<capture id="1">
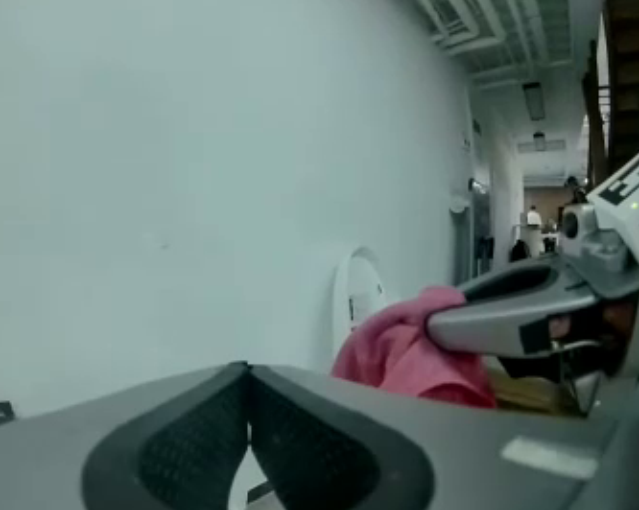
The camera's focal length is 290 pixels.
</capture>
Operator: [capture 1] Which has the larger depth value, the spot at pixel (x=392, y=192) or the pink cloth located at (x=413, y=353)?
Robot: the spot at pixel (x=392, y=192)
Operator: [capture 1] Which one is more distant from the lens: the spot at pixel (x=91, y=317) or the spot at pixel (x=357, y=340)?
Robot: the spot at pixel (x=91, y=317)
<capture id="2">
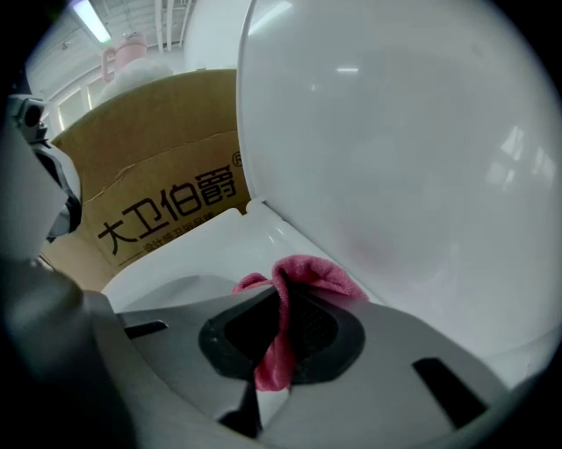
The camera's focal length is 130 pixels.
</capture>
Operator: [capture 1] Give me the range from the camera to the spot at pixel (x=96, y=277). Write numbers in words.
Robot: fifty-three centimetres
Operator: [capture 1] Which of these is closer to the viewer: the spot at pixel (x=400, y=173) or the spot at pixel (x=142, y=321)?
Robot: the spot at pixel (x=142, y=321)
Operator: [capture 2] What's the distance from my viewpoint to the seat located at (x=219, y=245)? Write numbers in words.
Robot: seventeen centimetres
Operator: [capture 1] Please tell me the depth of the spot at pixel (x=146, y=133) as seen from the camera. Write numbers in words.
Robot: fifty-eight centimetres
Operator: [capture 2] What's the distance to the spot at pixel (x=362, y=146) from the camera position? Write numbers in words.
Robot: seven centimetres
